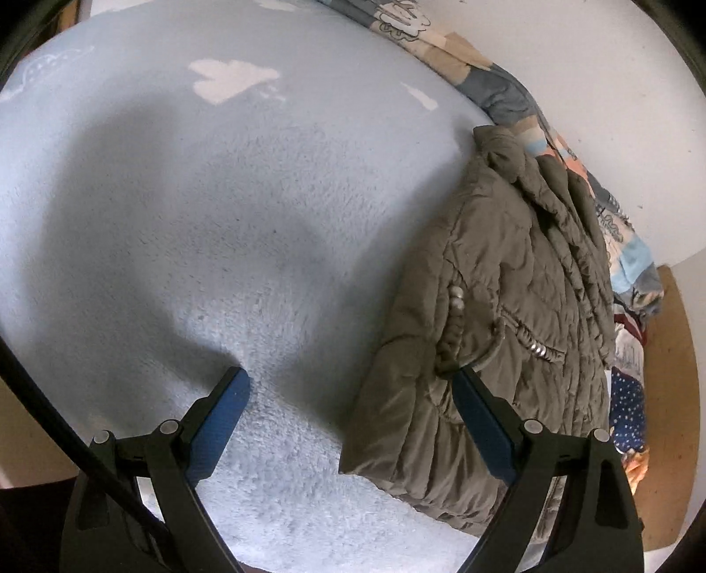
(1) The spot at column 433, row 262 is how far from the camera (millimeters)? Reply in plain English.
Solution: The distance from the camera to the spot at column 433, row 262 is 146 millimetres.
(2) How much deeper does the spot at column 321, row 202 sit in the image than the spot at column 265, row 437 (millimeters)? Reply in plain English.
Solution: The distance from the camera to the spot at column 321, row 202 minus the distance to the spot at column 265, row 437 comes out to 57 millimetres.
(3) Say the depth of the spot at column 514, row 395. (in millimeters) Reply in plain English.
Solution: The spot at column 514, row 395 sits 170 millimetres from the camera.
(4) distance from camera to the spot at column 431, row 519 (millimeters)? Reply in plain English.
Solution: The z-distance from the camera to the spot at column 431, row 519 is 132 millimetres.
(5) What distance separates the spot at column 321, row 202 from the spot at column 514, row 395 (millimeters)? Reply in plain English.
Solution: Taking depth into account, the spot at column 321, row 202 and the spot at column 514, row 395 are 196 millimetres apart.
